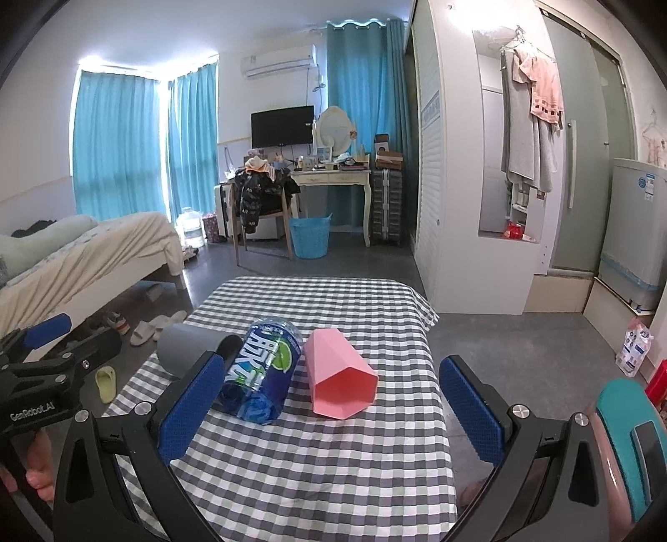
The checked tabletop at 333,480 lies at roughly 0.17 m from the camera.
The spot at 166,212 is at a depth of 3.11 m.
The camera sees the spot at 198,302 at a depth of 1.50 m.
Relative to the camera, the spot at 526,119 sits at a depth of 0.75 m.
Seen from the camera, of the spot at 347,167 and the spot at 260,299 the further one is the spot at 347,167.
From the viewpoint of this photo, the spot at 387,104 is 2.16 m away.
